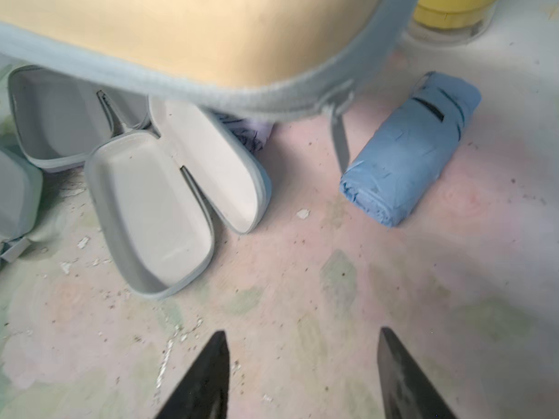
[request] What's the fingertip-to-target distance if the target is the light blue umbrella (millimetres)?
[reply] 209 millimeters
